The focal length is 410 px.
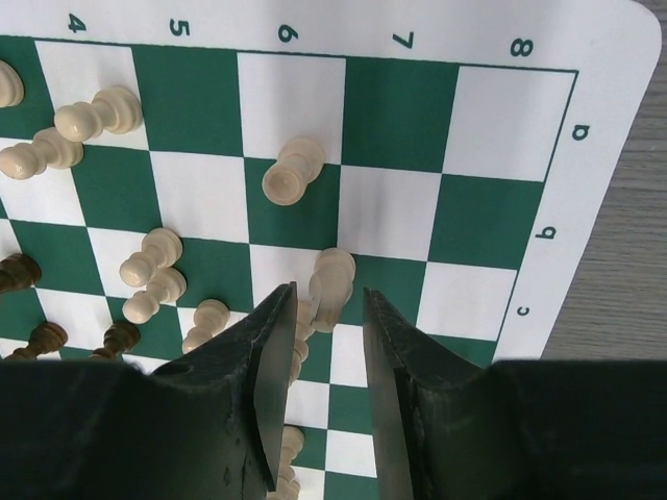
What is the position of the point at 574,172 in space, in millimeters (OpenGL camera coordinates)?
(84, 27, -143)

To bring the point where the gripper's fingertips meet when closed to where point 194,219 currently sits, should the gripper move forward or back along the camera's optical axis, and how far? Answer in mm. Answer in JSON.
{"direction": "forward", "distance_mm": 20}

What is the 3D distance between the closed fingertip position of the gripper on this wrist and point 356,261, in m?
0.03

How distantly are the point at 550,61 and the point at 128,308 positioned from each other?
174mm

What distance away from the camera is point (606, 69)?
127 millimetres

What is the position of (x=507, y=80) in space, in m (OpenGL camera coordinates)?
(0.056, 0.055, -0.132)

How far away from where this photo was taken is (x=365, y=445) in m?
0.23

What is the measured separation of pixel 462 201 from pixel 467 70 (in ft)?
0.15

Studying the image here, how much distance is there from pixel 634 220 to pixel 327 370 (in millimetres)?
144

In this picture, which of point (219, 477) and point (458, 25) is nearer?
point (219, 477)

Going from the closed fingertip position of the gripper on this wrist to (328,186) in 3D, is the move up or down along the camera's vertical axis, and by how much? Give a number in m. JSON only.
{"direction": "up", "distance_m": 0.042}

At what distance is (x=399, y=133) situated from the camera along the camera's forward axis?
5.65 inches

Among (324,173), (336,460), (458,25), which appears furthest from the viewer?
(336,460)

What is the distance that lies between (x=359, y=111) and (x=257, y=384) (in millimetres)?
100

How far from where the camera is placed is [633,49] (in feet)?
0.41

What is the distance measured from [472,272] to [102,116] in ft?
0.48

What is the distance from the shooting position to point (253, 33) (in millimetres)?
134

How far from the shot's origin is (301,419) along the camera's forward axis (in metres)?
0.22

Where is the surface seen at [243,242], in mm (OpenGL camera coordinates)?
(-39, 3, -172)

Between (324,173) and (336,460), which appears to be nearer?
(324,173)

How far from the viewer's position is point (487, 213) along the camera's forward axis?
15.3 cm

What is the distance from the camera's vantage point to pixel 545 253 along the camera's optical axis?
0.16 meters

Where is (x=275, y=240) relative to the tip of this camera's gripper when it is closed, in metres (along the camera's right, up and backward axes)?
(-0.022, 0.022, -0.020)

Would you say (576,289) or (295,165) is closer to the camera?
(295,165)

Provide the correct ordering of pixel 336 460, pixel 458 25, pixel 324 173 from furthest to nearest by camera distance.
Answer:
pixel 336 460 > pixel 324 173 > pixel 458 25

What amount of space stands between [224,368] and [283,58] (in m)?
0.10

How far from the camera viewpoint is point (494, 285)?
0.551ft
